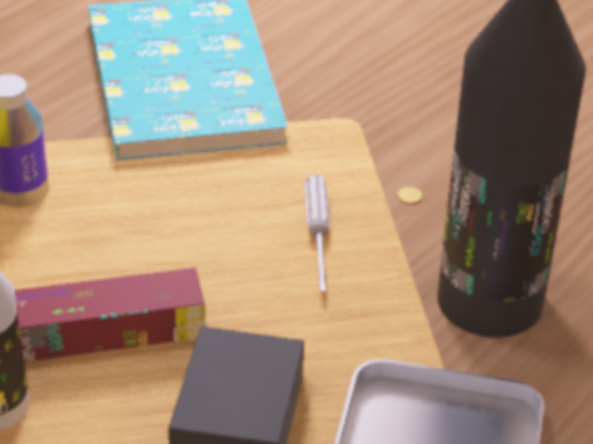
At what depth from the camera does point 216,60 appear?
4.738 ft

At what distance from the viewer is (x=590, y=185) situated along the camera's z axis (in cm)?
134.7

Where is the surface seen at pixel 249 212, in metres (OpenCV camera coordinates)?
(-0.040, -0.008, 1.305)

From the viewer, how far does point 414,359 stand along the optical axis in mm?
1174

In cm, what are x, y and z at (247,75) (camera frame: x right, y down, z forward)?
(-4.5, -13.7, 142.7)

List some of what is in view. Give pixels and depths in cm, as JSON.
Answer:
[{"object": "box", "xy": [109, 314], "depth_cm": 115.2}, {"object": "bottle", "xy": [510, 158], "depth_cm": 108.0}]

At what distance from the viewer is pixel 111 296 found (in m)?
1.17

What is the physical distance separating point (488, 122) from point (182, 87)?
41.9 cm

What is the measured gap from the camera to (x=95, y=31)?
147.5 cm

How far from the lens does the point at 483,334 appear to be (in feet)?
3.92

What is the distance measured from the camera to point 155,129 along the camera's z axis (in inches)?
53.52

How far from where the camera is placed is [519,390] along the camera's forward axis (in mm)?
1133

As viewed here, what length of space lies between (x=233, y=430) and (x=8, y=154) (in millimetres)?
346
